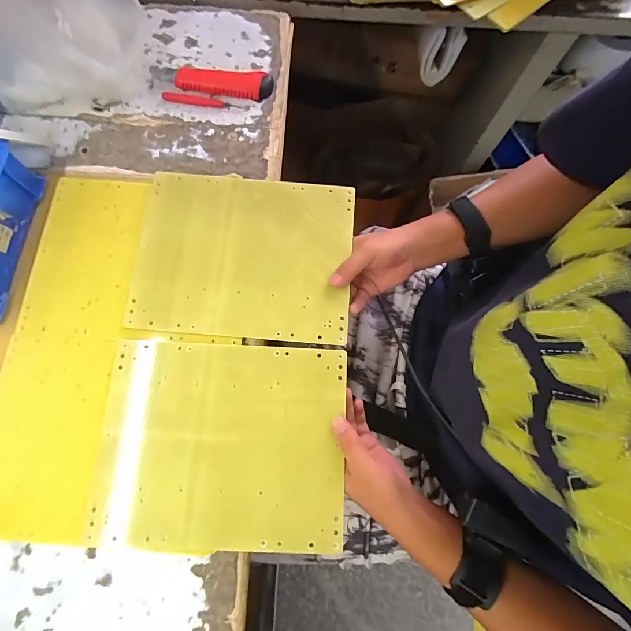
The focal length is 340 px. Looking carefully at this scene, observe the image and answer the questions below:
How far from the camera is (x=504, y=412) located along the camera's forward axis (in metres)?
0.296

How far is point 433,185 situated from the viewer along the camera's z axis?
792mm

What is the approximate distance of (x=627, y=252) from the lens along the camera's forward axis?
0.193 m

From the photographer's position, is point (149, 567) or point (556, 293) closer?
point (556, 293)

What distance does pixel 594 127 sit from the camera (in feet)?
0.898

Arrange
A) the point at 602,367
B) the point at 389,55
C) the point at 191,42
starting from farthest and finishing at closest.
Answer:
the point at 389,55, the point at 191,42, the point at 602,367

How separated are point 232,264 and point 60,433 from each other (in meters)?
0.244

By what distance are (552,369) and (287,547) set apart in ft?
0.917

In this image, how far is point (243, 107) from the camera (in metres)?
0.445

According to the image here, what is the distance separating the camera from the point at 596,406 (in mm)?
213

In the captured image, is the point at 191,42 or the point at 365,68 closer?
the point at 191,42

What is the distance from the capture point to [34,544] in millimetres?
319

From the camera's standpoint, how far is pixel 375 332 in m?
0.489

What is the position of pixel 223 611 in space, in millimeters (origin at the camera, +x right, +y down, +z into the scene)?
(-85, 274, 312)

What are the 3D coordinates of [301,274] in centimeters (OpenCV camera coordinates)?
(-1.6, -4.6, 38.3)

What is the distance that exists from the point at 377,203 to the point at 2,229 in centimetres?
84.3

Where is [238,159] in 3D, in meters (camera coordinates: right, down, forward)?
(-0.098, -0.199, 0.429)

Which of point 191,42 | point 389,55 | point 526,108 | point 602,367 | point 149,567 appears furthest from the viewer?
point 389,55

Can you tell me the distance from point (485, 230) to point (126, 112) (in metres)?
0.474

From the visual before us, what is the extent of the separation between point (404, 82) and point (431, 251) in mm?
671

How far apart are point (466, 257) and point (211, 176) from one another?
328 millimetres

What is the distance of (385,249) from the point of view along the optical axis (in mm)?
371

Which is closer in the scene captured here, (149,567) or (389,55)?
(149,567)
